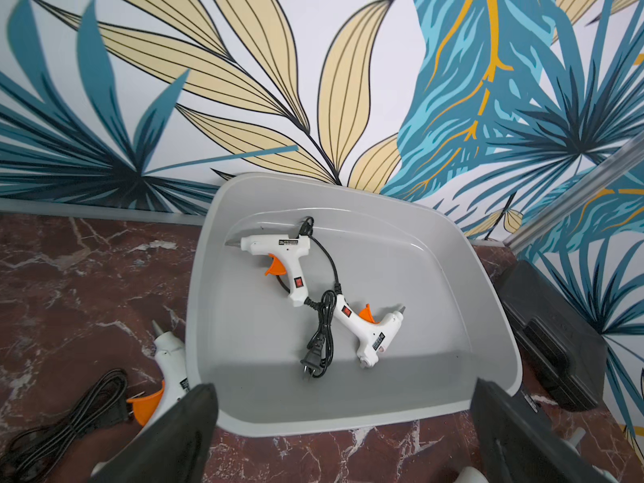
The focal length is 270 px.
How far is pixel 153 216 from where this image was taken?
445 mm

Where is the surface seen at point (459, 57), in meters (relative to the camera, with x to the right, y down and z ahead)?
(0.184, -0.230, 0.345)

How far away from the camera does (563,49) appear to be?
355 millimetres

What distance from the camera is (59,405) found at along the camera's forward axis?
0.288m

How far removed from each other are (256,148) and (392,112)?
206mm

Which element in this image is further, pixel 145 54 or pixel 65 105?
pixel 65 105

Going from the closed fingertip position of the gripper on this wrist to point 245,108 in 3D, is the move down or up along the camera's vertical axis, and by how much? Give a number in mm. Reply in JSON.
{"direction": "up", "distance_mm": 209}

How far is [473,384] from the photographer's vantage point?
16.39 inches

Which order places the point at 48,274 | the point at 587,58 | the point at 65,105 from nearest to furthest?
1. the point at 65,105
2. the point at 48,274
3. the point at 587,58

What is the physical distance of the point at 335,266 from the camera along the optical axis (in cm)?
48.0

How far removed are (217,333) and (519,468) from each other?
0.346 m

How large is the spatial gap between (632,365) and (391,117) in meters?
0.696

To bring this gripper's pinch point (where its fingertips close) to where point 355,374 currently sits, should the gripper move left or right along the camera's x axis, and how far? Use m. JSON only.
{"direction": "right", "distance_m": 0.041}

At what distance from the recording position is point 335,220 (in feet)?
1.668

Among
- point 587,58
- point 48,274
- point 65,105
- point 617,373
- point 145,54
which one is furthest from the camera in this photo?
point 617,373

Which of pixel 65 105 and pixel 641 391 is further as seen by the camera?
pixel 641 391

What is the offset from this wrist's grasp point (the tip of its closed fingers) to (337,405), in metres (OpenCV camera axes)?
(0.013, 0.148, 0.255)

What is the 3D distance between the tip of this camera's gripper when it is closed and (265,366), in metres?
0.291

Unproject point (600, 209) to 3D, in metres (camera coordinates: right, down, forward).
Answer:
(0.647, -0.069, 0.575)

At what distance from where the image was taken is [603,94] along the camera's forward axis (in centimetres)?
42.2

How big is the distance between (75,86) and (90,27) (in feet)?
0.219

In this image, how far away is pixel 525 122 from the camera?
44.5cm

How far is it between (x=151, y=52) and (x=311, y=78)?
17.0 cm

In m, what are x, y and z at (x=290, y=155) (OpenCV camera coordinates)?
(-0.047, -0.123, 0.418)

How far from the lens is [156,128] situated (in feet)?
1.170

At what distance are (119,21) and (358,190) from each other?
0.347m

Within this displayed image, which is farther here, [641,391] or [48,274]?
[641,391]
